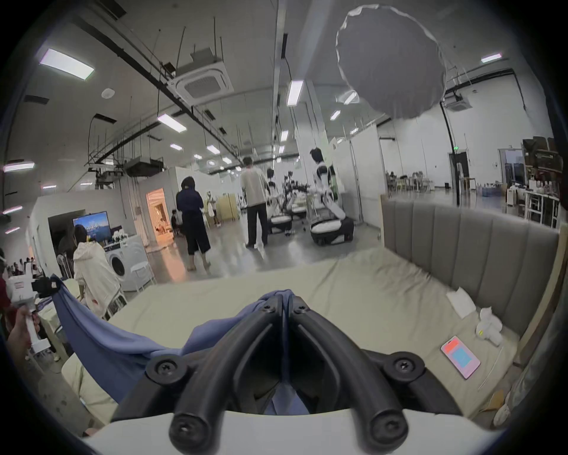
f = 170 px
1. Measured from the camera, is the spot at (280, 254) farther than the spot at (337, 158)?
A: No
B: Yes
A
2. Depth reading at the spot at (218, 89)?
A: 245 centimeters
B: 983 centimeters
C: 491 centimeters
A
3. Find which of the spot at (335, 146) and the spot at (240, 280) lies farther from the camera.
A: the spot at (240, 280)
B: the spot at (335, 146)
B
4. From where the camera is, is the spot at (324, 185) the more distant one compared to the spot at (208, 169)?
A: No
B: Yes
A
